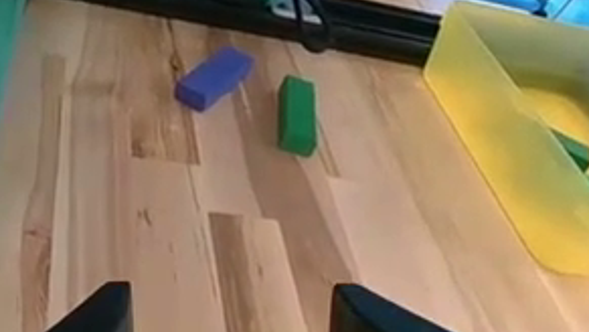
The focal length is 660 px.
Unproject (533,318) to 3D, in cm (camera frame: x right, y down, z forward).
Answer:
(14.1, 9.2, 41.7)

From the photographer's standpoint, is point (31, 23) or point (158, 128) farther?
point (31, 23)

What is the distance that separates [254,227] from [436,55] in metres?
0.288

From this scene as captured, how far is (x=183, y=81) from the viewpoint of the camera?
1.491 ft

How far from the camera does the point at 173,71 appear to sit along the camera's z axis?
0.482 meters

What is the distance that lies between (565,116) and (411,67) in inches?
5.95

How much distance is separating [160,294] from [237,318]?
0.134 feet

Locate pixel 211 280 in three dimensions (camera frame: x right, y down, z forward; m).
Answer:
(-0.044, 0.060, 0.343)

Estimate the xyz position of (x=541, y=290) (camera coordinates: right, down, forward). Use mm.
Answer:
(153, 80, 441)

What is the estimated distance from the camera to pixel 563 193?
0.444m

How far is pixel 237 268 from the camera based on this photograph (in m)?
0.356

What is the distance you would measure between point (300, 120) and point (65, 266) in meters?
0.210

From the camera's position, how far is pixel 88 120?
1.326 ft

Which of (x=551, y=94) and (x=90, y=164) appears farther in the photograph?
(x=551, y=94)

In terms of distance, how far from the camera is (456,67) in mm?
568

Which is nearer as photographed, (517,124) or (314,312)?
(314,312)

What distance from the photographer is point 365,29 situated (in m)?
0.613

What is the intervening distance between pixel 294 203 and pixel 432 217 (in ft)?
0.331

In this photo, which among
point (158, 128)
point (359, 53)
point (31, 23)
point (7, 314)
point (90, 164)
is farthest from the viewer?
point (359, 53)

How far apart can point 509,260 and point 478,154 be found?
0.106 m

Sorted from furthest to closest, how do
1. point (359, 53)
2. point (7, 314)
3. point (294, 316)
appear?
point (359, 53) → point (294, 316) → point (7, 314)

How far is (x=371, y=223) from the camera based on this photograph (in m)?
0.429

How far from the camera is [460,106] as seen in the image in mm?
560
